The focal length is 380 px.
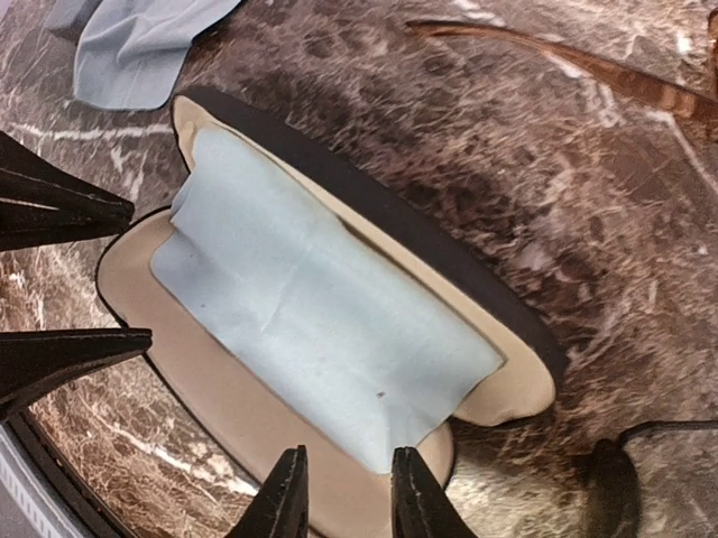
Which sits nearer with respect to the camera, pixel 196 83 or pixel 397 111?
pixel 397 111

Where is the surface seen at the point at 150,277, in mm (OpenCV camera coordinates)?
(-82, 3, 146)

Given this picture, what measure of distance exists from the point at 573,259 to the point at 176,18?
9.32 inches

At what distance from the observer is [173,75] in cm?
18.1

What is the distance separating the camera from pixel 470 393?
11.5cm

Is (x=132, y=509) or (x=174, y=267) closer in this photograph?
(x=174, y=267)

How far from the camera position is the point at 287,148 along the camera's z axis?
108 millimetres

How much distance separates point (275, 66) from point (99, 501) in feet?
0.923

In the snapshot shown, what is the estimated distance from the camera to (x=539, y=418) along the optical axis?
4.94 inches

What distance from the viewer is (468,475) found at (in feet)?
0.429

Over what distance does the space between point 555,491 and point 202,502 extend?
0.165m

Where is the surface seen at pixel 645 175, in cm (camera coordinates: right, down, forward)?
(11.8, -3.8, 11.8)

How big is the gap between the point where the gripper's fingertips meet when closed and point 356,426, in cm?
3.4

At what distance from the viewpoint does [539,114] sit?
131 millimetres

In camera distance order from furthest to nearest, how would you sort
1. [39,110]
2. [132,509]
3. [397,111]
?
[39,110] > [132,509] > [397,111]

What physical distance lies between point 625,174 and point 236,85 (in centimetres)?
17.9

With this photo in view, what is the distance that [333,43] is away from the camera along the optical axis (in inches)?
6.17

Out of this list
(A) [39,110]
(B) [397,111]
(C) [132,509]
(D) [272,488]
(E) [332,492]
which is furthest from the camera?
(A) [39,110]

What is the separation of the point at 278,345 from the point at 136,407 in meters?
0.106

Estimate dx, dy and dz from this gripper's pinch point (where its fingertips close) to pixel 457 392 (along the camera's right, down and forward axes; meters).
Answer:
(0.035, -0.012, 0.023)

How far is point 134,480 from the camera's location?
175mm

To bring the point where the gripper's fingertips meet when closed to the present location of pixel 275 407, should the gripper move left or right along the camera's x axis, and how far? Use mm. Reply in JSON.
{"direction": "left", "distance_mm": 26}

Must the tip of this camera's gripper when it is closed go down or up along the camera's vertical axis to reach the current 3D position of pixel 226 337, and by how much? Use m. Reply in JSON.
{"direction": "up", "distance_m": 0.026}

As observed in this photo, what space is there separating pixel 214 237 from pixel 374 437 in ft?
0.311

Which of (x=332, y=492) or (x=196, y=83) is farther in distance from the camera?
(x=196, y=83)

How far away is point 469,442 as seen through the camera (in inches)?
5.19

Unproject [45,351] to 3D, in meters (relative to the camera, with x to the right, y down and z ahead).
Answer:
(-0.080, 0.021, 0.078)
